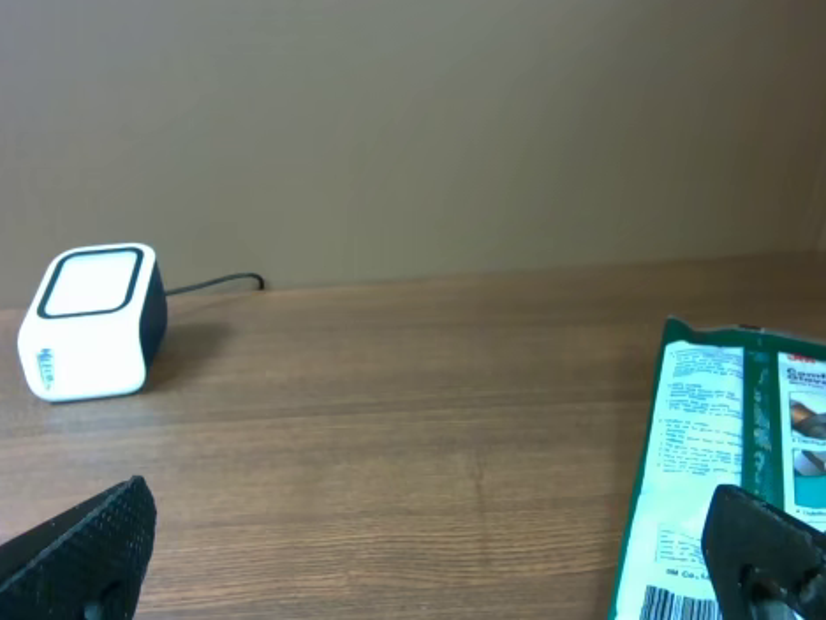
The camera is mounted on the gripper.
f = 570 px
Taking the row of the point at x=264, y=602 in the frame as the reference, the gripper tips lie above it.
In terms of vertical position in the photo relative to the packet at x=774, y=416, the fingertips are further down.
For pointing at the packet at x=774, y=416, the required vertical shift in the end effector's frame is down.
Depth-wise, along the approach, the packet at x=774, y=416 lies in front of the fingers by 8.0 in.
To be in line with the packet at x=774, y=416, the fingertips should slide 7.9 in to the right.
